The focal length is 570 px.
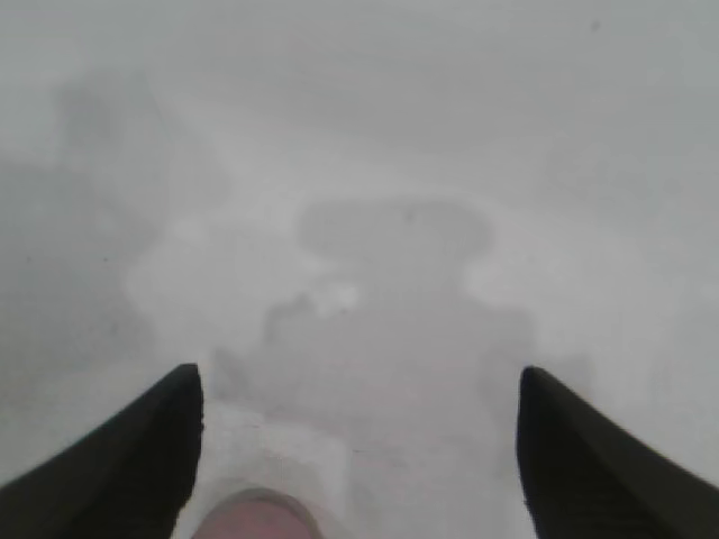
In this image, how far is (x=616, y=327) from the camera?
24.6cm

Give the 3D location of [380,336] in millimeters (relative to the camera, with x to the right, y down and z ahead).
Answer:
(7, 35, 250)

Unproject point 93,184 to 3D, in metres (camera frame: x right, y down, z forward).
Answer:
(-0.122, -0.033, 0.264)

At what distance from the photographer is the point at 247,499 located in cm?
24.5

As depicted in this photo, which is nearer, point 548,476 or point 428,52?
point 548,476

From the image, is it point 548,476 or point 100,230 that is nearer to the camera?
point 548,476

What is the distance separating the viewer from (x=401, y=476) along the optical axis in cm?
24.5

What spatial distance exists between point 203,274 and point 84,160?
3.03 inches

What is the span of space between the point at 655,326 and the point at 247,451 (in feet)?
0.595

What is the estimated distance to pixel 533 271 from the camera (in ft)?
0.821

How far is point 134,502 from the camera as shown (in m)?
0.089

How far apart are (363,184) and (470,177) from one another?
47 millimetres

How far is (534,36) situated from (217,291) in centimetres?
18.2

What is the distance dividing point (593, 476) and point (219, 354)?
0.192 m

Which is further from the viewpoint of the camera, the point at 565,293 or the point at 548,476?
the point at 565,293

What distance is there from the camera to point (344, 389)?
0.249 meters

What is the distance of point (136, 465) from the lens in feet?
0.292

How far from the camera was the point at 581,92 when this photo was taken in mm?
258

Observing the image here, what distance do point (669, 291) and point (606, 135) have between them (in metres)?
0.072

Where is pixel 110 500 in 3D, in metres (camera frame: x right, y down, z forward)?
(-0.035, 0.034, 0.081)

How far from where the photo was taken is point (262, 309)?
0.254 metres
